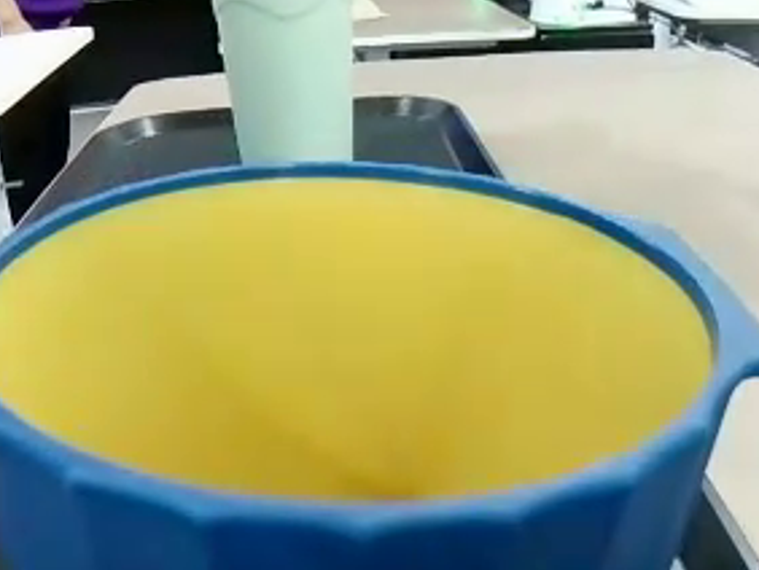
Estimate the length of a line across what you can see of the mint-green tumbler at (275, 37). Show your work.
Physical size ~ 7.3 cm
Endpoints: (222, 39), (351, 35)
Size in the image = sqrt((351 - 222)**2 + (39 - 35)**2) = 129 px
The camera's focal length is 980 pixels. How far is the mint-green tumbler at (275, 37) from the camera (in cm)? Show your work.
Depth = focal length * physical size / size in the image = 980 * 7.3 / 129 = 55.5 cm
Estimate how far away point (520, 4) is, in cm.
205.2
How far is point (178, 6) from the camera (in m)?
4.092
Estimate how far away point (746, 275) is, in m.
0.414
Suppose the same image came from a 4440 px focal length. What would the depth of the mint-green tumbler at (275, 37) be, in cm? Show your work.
Depth = focal length * physical size / size in the image = 4440 * 7.3 / 129 = 251.3 cm
